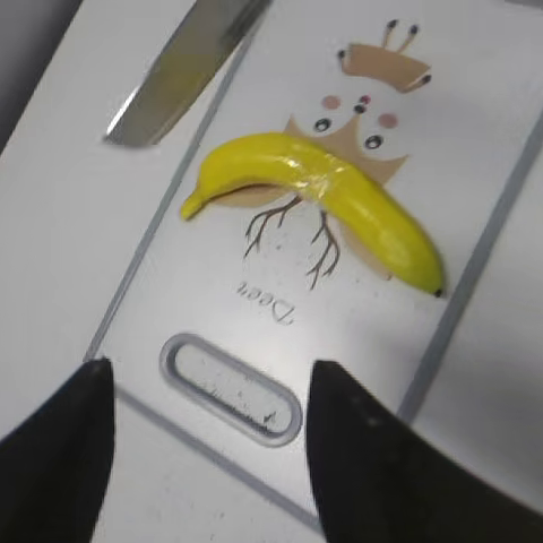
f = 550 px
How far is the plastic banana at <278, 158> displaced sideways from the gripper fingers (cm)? right 4.8
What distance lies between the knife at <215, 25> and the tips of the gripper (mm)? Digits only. 393
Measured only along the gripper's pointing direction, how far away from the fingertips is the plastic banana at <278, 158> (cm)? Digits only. 26.8
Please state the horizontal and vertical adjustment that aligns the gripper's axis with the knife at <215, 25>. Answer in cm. right 0.7, up 8.8
